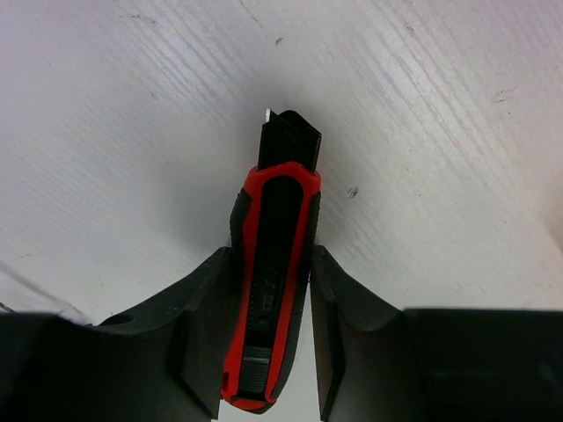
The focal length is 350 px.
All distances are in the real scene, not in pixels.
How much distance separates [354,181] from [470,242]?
59 millimetres

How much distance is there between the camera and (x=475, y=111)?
0.122 m

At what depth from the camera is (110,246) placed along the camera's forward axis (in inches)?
5.98

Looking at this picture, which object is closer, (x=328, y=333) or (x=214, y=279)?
(x=328, y=333)

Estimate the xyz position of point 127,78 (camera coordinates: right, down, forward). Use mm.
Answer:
(-54, -48, 119)

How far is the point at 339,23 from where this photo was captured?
11.0 cm

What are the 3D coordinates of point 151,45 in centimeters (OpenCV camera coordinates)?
(-4.4, -5.7, 11.4)

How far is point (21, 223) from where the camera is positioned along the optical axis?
14.7 cm

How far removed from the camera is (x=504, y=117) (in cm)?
12.3

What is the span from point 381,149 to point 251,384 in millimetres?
113

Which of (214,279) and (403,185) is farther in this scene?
(403,185)

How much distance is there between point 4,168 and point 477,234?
7.72 inches

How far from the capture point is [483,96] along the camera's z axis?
0.119 metres

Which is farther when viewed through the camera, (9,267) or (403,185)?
(9,267)

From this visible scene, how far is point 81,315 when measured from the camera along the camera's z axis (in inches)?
6.76

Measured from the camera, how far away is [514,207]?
139mm

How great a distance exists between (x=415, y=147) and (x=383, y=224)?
34 mm

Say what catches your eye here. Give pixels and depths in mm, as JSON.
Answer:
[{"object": "table", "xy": [132, 132], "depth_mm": 128}, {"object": "knife", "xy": [274, 202], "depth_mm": 120}]
